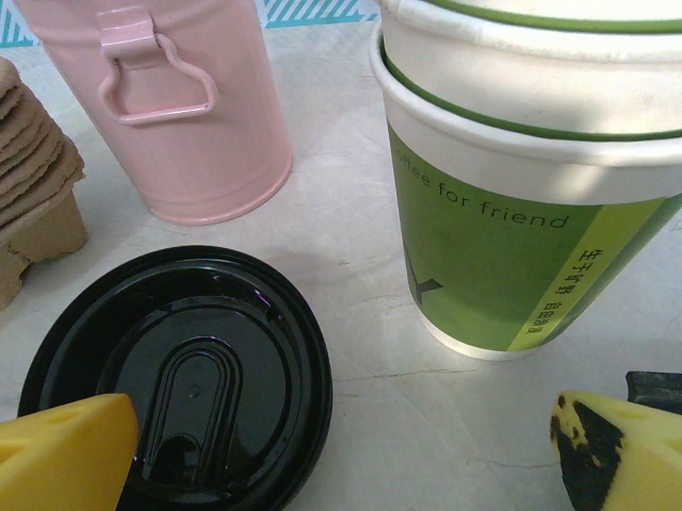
Is pixel (494, 78) more than 4 cm from where the picture was taken?
[A] No [B] Yes
B
Give me the depth of pixel (622, 213).
[A] 8.3 cm [B] 3.9 cm
A
How far away from the viewer does pixel (260, 181) sit?
[A] 11.2 cm [B] 22.0 cm [C] 43.3 cm
B
